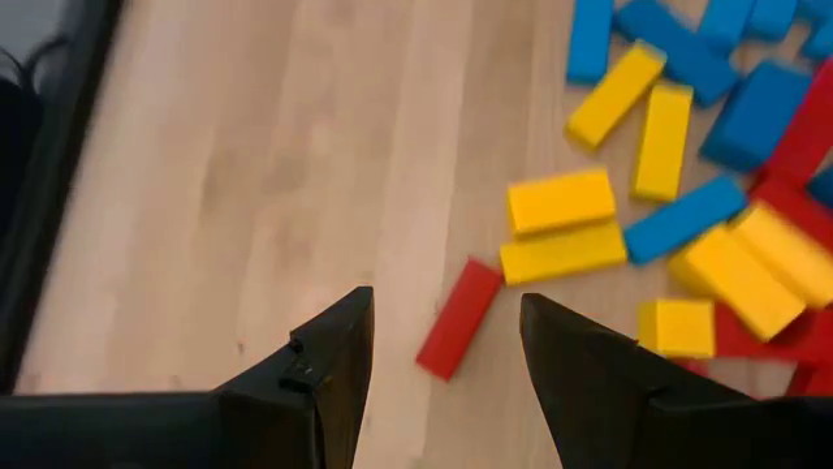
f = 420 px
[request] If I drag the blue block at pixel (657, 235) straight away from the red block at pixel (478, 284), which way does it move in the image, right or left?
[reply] right
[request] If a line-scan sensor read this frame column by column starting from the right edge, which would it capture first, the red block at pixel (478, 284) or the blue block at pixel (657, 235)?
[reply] the blue block
